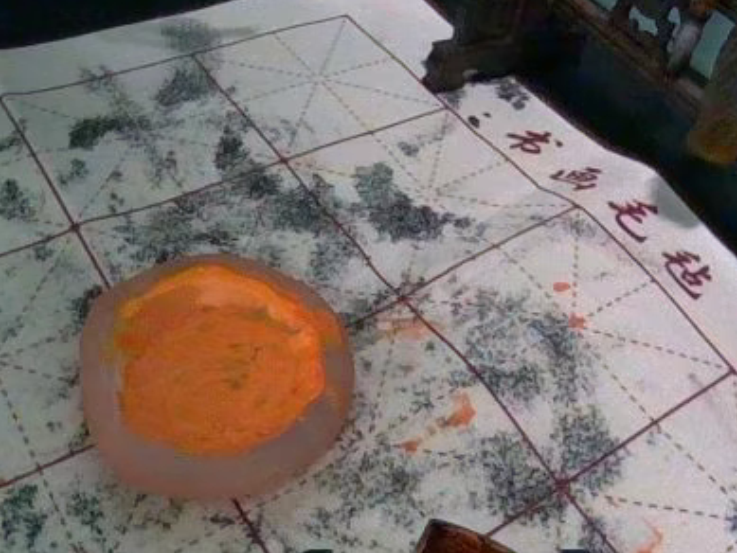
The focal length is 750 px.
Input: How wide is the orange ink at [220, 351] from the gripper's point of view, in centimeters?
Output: 7.6
